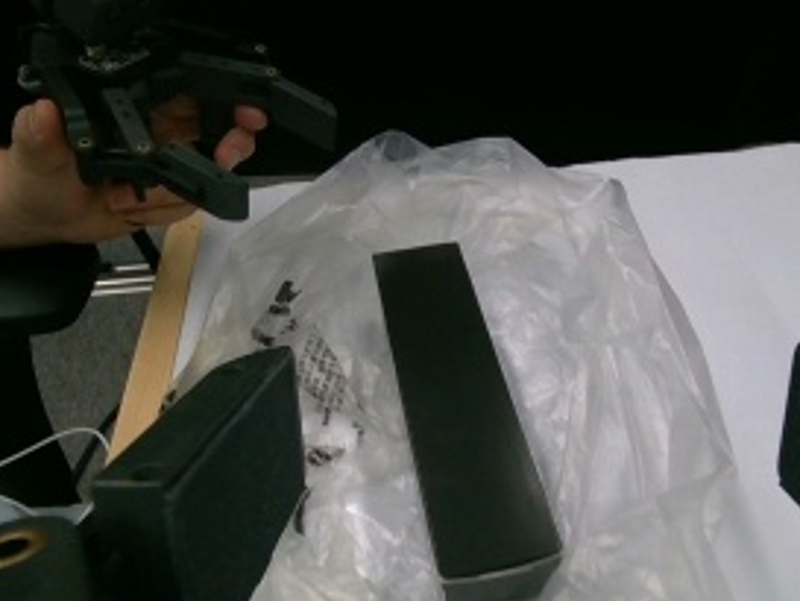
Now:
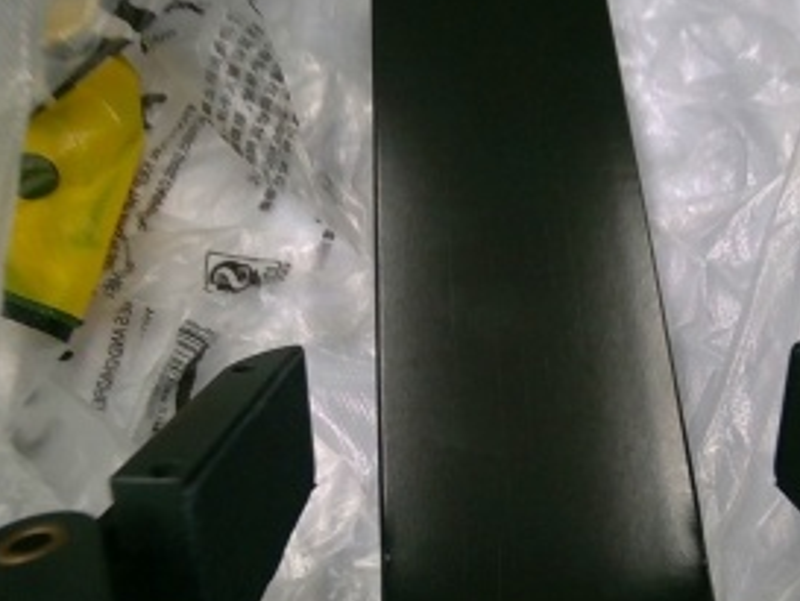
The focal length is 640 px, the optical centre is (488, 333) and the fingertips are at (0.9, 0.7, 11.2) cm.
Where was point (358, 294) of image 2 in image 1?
[382, 457]
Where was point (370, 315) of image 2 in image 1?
[391, 466]
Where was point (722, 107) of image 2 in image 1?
[548, 348]
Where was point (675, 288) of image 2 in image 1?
[539, 434]
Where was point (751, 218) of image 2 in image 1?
[566, 397]
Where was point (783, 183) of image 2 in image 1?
[577, 379]
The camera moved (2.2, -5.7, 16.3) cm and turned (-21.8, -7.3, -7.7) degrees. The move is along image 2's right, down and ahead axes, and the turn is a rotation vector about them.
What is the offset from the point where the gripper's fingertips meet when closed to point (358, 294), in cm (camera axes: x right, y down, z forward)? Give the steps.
In image 1: (382, 457)
Lens distortion: small
With the camera's turn undone = (382, 457) rotated by (21.8, 7.3, 7.7) degrees = (466, 201)
Parallax in x = 466 − 358 = 108 px
Pixels from centre = 466 − 488 = -22 px
Depth = (focal length × move right − pixels from centre × move ahead) ÷ parallax = (640 × 2.2 − (-22) × 16.3) ÷ 108 = (1408 − (-358.6)) ÷ 108 = 1766.6 ÷ 108 = 16.4 cm
Right of the camera = (x − centre x) × depth ÷ focal length = (358 − 488) × 16.4 ÷ 640 = -3.3 cm
Down from the camera = (y − centre y) × depth ÷ focal length = (294 − 333) × 16.4 ÷ 640 = -1.0 cm
From the fingertips = (right, down, depth) − fingertips = (-3.3, -1.0, 16.4) − (0.9, 0.7, 11.2) = (-4.2, -1.7, 5.2) cm
Is that point where the fingertips would close? no
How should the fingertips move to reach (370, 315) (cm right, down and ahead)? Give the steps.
In image 1: (391, 466)
Lens distortion: small
With the camera's turn undone = (391, 466) rotated by (21.8, 7.3, 7.7) degrees = (474, 211)
Parallax in x = 474 − 370 = 104 px
Pixels from centre = 474 − 488 = -14 px
Depth = (focal length × move right − pixels from centre × move ahead) ÷ parallax = (640 × 2.2 − (-14) × 16.3) ÷ 104 = (1408 − (-228.2)) ÷ 104 = 1636.2 ÷ 104 = 15.7 cm
Right of the camera = (x − centre x) × depth ÷ focal length = (370 − 488) × 15.7 ÷ 640 = -2.9 cm
Down from the camera = (y − centre y) × depth ÷ focal length = (315 − 333) × 15.7 ÷ 640 = -0.4 cm
From the fingertips = (right, down, depth) − fingertips = (-2.9, -0.4, 15.7) − (0.9, 0.7, 11.2) = (-3.8, -1.1, 4.5) cm
Is that point where the fingertips would close? no
